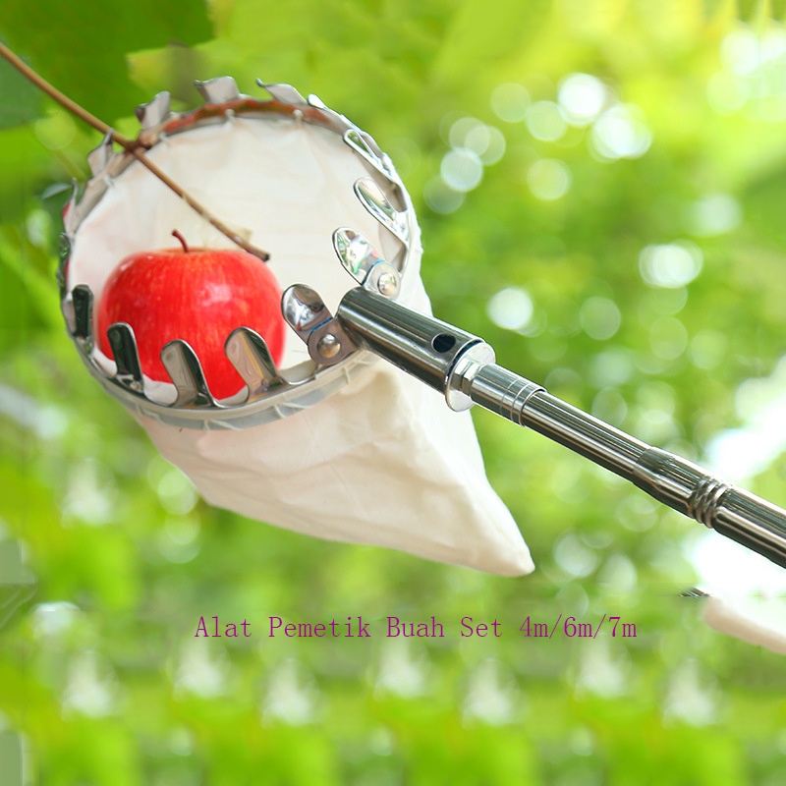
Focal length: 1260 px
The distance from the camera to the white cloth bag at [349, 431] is 52 cm.
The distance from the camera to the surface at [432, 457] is 52 cm.
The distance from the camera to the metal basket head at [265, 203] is 57 cm.
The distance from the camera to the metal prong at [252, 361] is 45 cm.
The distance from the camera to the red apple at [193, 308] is 51 cm.
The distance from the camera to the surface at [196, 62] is 70 cm.
